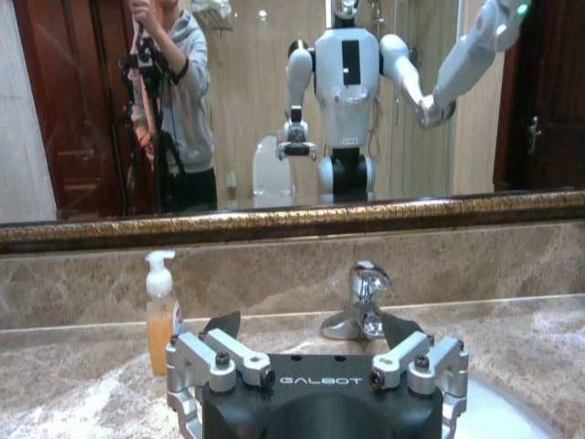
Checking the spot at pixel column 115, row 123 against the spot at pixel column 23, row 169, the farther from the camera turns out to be the spot at pixel column 115, row 123.
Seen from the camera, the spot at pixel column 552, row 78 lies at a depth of 111.0 centimetres.
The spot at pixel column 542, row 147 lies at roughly 116.4 centimetres from the camera.
